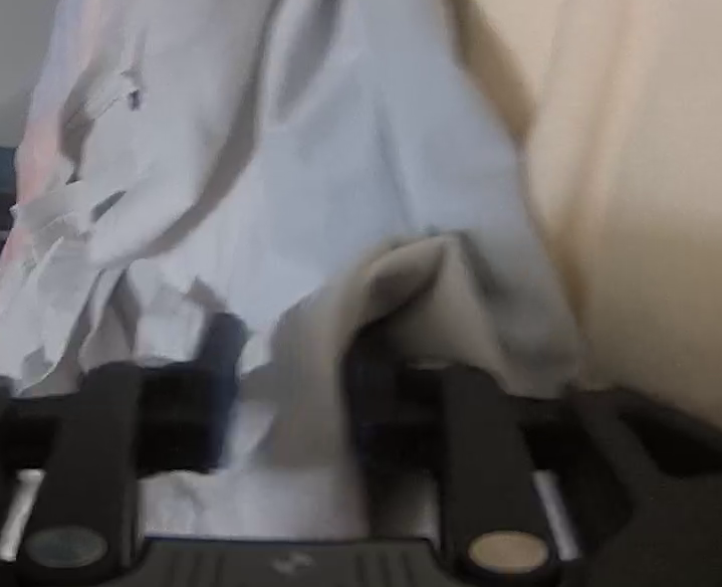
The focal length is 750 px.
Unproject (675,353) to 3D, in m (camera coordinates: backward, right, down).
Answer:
(-0.111, 0.049, 0.011)

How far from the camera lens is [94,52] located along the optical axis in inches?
16.11

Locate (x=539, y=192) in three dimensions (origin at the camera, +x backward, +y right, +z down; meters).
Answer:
(-0.138, 0.034, -0.018)

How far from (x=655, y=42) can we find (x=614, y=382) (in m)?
0.057

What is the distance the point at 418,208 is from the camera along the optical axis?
141 millimetres

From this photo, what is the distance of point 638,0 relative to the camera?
4.61 inches

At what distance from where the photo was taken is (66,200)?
0.386m

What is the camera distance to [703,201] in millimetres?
108

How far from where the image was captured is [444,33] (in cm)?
14.7

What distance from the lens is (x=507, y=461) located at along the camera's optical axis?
0.077 m

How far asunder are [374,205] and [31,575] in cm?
10.7

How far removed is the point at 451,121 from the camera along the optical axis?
14.1cm

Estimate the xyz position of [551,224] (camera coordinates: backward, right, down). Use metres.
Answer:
(-0.135, 0.035, -0.012)

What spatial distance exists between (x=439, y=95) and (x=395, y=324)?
0.158 feet

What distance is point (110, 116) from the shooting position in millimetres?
373
